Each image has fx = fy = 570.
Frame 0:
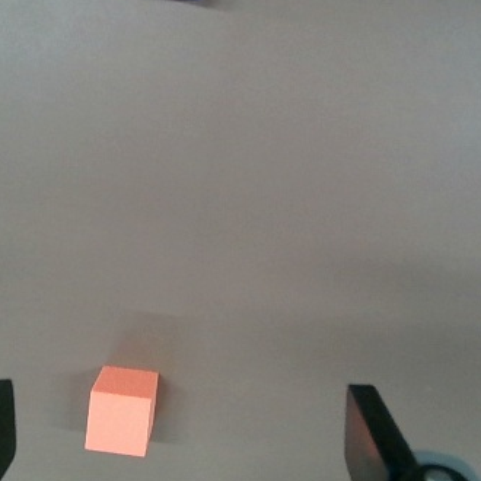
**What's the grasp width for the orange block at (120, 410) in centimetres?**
6.5

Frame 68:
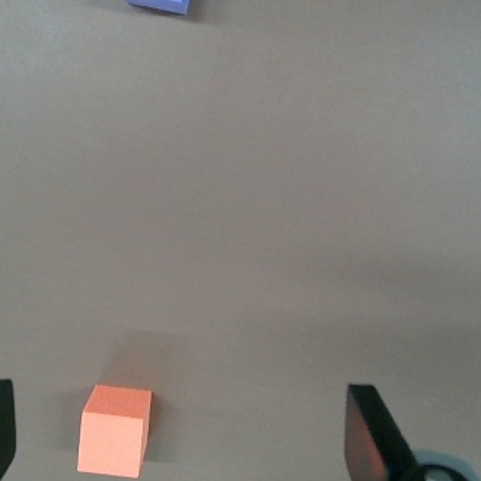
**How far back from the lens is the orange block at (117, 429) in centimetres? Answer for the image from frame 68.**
54.8

